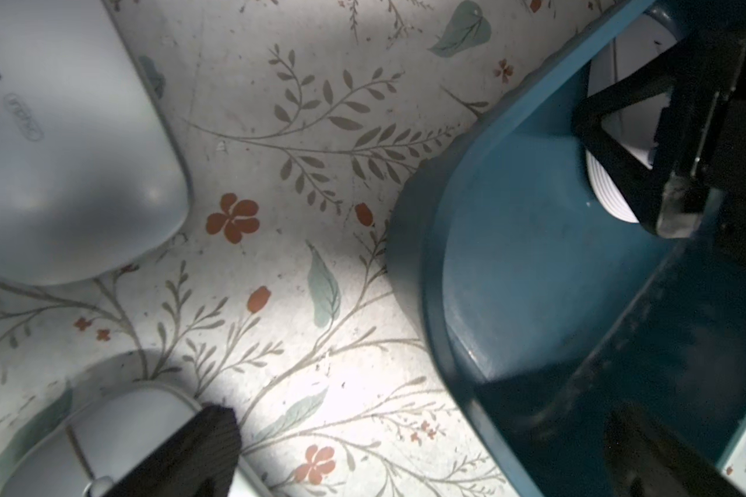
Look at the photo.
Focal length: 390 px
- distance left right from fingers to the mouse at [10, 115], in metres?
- left 0.099 metres
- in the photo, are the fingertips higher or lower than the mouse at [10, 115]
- lower
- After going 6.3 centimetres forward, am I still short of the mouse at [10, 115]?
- no
